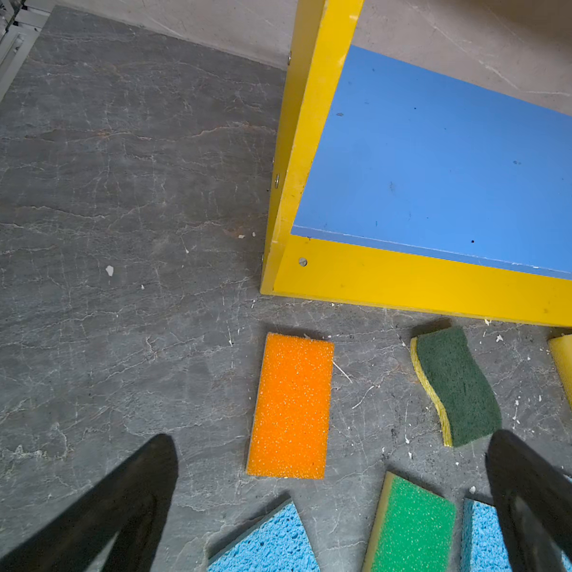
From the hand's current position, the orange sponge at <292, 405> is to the left.
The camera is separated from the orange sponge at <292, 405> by 297mm.
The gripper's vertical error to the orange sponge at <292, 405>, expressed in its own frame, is 149mm down.
